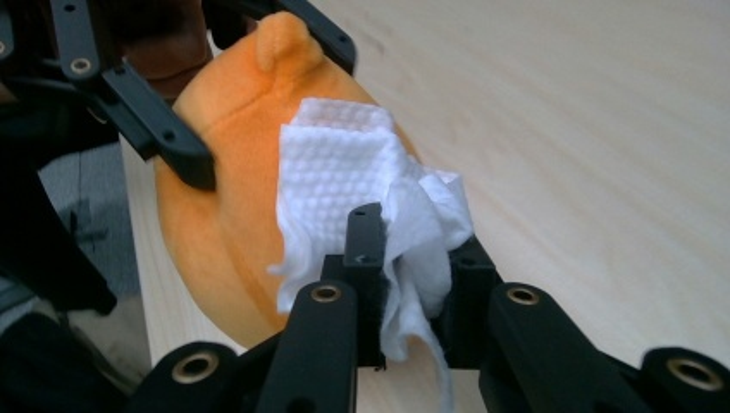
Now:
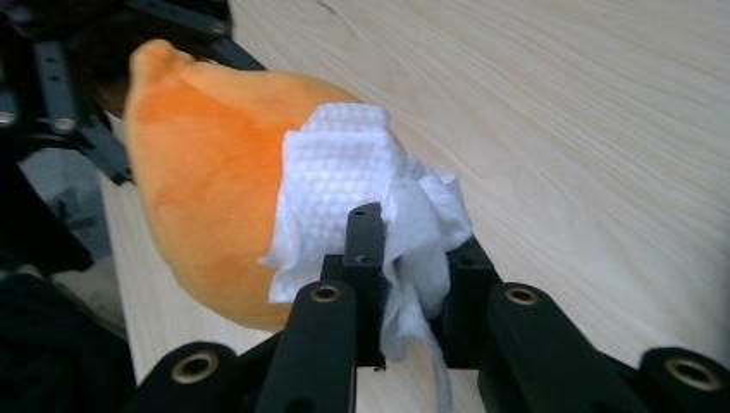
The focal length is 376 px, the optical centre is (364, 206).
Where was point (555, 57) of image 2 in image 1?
[638, 115]
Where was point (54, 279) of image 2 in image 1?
[70, 320]
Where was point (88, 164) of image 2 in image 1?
[102, 174]
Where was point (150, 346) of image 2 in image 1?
out of view
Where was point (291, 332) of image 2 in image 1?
on the gripper
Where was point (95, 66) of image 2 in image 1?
moved
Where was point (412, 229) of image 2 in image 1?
moved
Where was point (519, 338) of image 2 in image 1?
on the gripper
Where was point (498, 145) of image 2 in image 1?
[585, 215]
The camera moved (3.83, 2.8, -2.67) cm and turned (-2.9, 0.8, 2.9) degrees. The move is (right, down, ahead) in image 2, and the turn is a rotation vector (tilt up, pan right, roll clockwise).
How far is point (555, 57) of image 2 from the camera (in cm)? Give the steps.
In image 1: (638, 115)
Lens distortion: small
With the camera's turn undone = (638, 115) rotated by (2.9, -0.8, -2.9) degrees = (629, 82)
Shift in x = 629 - 555 = 74 px
Pixels from centre = 629 - 364 = 265 px
Depth = (focal length * move right - pixels from centre * move ahead) / shift = (376 * 3.83 - 265 * (-2.67)) / 74 = (1440.08 - (-707.55)) / 74 = 2147.63 / 74 = 29.0 cm
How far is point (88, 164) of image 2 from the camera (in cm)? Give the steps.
In image 1: (102, 174)
Lens distortion: small
With the camera's turn undone = (102, 174) rotated by (2.9, -0.8, -2.9) degrees = (91, 168)
Shift in y = 168 - 164 = 4 px, too small to triangulate
Depth ≈ 148.0 cm
